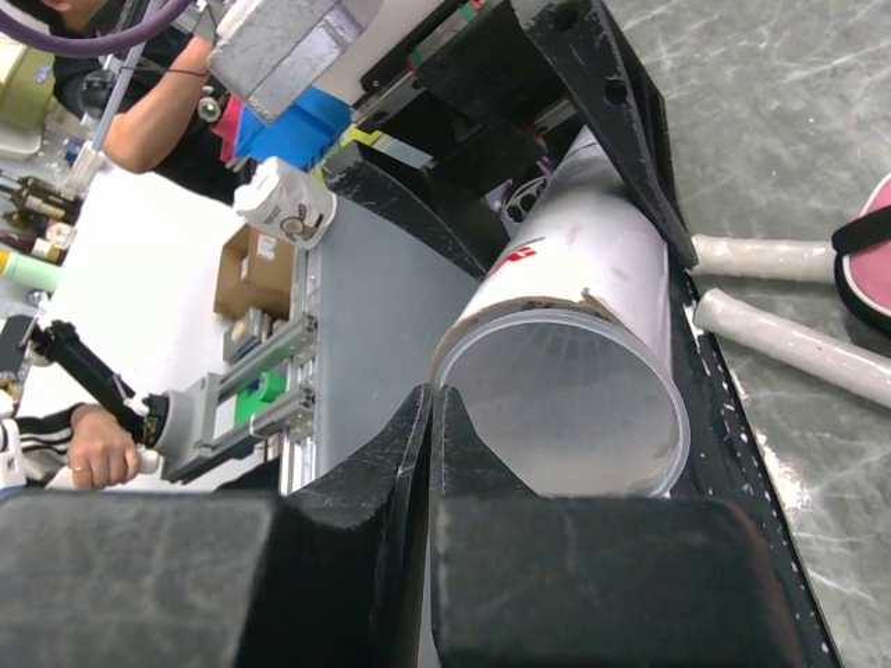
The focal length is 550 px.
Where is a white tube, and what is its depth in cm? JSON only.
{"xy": [861, 372], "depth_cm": 30.8}
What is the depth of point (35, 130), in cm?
227.9
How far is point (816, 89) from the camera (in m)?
0.401
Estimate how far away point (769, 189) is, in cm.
40.3
